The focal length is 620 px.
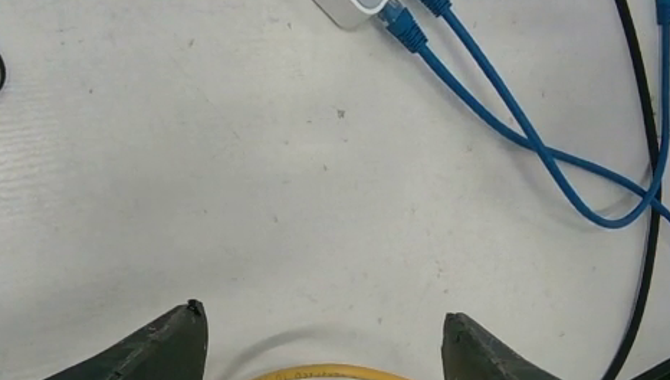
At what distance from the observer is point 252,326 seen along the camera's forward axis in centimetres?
30.0

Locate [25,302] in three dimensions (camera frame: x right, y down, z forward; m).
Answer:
(-0.125, 0.046, 0.249)

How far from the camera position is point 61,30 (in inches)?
10.53

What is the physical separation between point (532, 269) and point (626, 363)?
5.11 inches

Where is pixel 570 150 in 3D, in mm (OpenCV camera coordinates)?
(165, -27, 439)

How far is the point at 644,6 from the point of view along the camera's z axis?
50.0cm

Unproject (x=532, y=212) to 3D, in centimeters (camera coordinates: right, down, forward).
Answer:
(13.2, 1.5, 41.3)

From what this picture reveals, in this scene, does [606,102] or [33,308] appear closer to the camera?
[33,308]

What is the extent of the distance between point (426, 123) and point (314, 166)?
0.269ft

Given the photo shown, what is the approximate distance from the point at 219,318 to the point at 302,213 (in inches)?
2.69

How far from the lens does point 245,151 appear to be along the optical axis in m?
0.307

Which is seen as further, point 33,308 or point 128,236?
point 128,236

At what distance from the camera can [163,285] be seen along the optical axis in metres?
0.279

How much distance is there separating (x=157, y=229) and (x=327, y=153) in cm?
9.8

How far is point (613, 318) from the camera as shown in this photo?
17.83 inches

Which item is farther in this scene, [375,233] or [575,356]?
[575,356]

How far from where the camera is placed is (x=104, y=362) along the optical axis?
10.4 centimetres

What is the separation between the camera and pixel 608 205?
1.504 ft

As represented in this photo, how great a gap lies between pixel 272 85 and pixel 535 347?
244 millimetres

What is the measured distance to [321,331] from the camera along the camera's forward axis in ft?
1.052

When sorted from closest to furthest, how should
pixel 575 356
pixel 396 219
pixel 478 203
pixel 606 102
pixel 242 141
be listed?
pixel 242 141
pixel 396 219
pixel 478 203
pixel 575 356
pixel 606 102

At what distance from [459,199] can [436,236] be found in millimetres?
29

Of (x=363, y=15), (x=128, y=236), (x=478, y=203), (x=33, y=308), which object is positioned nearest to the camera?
(x=33, y=308)
